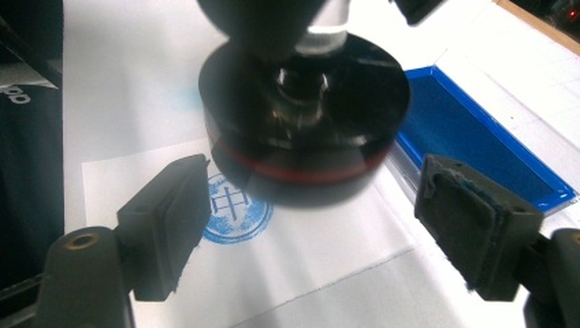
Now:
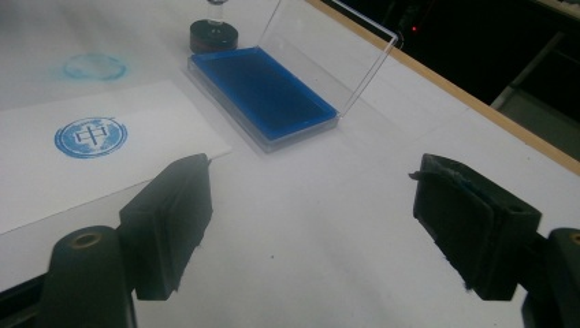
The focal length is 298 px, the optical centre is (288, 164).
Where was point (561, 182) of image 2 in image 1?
out of view
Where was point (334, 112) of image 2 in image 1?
[571, 193]
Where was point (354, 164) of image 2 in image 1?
out of view
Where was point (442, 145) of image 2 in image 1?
out of view
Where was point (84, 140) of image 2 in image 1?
[221, 210]
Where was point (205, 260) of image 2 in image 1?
out of view
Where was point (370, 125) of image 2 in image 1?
out of view
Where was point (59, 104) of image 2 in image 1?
[193, 147]
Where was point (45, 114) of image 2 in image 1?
hidden
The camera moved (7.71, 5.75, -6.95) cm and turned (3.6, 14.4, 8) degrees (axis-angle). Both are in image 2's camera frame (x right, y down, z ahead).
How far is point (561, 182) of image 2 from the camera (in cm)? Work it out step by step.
In image 1: out of view, so can't triangulate
Estimated depth ≈ 32.4 cm
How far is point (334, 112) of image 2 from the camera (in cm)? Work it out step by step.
In image 1: (571, 193)
Lens distortion: small
Corrected for the turn = (571, 193) rotated by (-3.6, -14.4, -8) degrees = (457, 177)
Parallax in x = 457 - 334 = 123 px
Pixels from centre = 457 - 288 = 169 px
Depth = (focal length · move right - pixels from centre · move ahead) / parallax = (298 · 7.71 - 169 · (-6.95)) / 123 = (2297.58 - (-1174.55)) / 123 = 3472.13 / 123 = 28.2 cm
